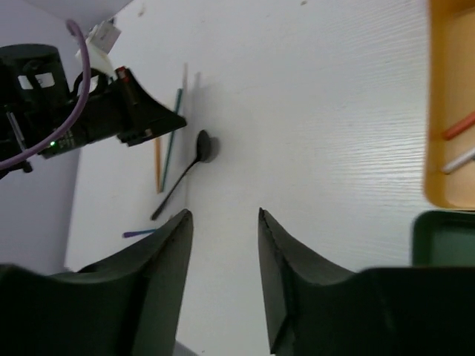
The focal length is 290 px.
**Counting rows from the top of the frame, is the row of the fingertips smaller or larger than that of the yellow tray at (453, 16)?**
larger

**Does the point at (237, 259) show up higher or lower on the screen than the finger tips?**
lower

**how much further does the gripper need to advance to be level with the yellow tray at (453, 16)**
19.0 centimetres

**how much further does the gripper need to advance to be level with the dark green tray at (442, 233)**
3.6 centimetres

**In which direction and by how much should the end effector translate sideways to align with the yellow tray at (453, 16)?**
right: 19.3 centimetres

